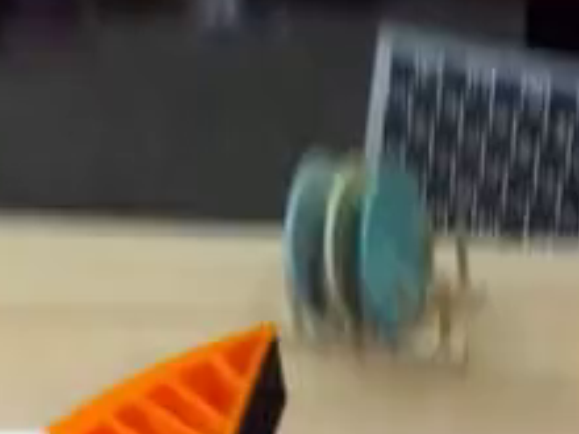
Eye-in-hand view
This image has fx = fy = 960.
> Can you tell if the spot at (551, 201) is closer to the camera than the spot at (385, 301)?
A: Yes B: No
B
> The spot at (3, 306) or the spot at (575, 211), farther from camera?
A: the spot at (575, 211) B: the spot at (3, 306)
A
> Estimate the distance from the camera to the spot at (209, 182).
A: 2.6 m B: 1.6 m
A
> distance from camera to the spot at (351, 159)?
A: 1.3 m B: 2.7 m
B
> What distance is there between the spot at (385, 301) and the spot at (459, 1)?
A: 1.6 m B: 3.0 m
B
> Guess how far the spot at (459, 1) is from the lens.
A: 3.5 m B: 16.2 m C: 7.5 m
A
